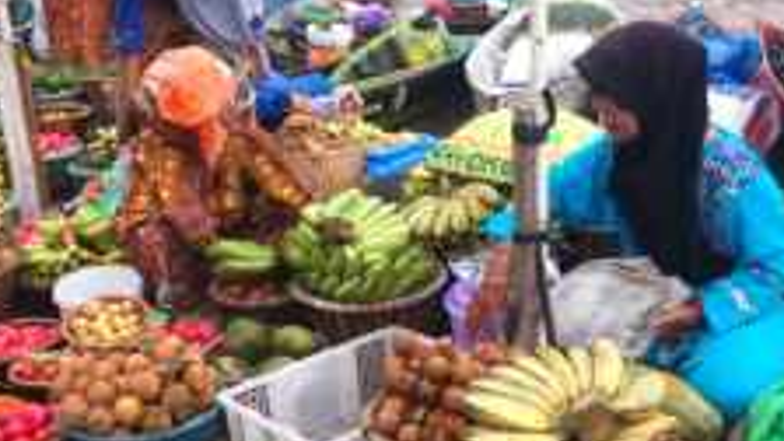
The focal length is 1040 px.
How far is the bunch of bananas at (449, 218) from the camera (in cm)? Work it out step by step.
Opposite edges: (403, 209), (506, 209)
Actual size ≈ 39.6 cm
Size in pixels = 506 - 403 = 103 px
Depth = focal length * actual size / size in pixels = 1040 * 39.6 / 103 = 399.8 cm
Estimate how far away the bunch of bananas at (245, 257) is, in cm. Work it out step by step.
Opposite edges: (210, 259), (282, 260)
Actual size ≈ 26.9 cm
Size in pixels = sqrt((282 - 210)^2 + (260 - 259)^2) = 72 px
Depth = focal length * actual size / size in pixels = 1040 * 26.9 / 72 = 388.6 cm
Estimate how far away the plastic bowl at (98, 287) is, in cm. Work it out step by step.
Opposite edges: (52, 300), (143, 278)
Actual size ≈ 38.8 cm
Size in pixels = sqrt((143 - 52)^2 + (300 - 278)^2) = 94 px
Depth = focal length * actual size / size in pixels = 1040 * 38.8 / 94 = 429.3 cm
